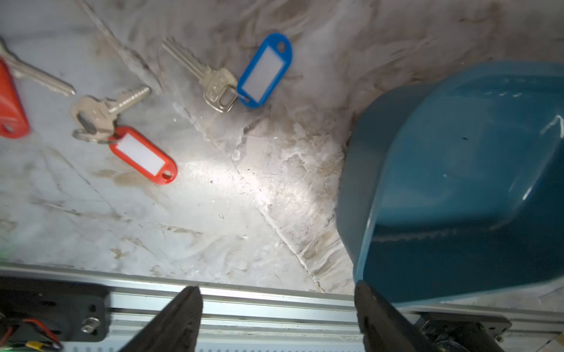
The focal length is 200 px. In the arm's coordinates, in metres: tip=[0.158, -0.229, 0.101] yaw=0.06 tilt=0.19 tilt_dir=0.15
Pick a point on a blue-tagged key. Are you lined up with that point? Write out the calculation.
Blue-tagged key: pixel (269, 65)
Going straight down, the gripper lands at: (259, 195)
Offset right in the image ≈ 0.011 m
Offset up in the image ≈ 0.097 m
Image right, in the arm's axes = (cos(yaw), sin(yaw)) = (cos(0.06), sin(0.06)) = (0.998, 0.060)
Image up, in the arm's axes = (-sin(yaw), cos(yaw)) = (-0.060, 0.998)
Move = offset right × image right + offset up × image up = 0.011 × (0.998, 0.060) + 0.097 × (-0.060, 0.998) = (0.005, 0.097) m
Target = tip + move = (0.158, -0.229) + (0.005, 0.097) = (0.163, -0.132) m
Distance to move = √(0.005² + 0.097²) = 0.097 m
Lined up (within 0.02 m)? 0.097 ≥ 0.02, so no
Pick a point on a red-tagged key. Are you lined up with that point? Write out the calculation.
Red-tagged key: pixel (134, 149)
Going straight down, the gripper lands at: (259, 195)
Offset right in the image ≈ -0.089 m
Offset up in the image ≈ 0.045 m
Image right, in the arm's axes = (cos(yaw), sin(yaw)) = (cos(0.06), sin(0.06)) = (0.998, 0.060)
Image up, in the arm's axes = (-sin(yaw), cos(yaw)) = (-0.060, 0.998)
Move = offset right × image right + offset up × image up = -0.089 × (0.998, 0.060) + 0.045 × (-0.060, 0.998) = (-0.092, 0.040) m
Target = tip + move = (0.158, -0.229) + (-0.092, 0.040) = (0.066, -0.189) m
Distance to move = √((-0.092)² + 0.040²) = 0.100 m
Lined up (within 0.02 m)? 0.100 ≥ 0.02, so no
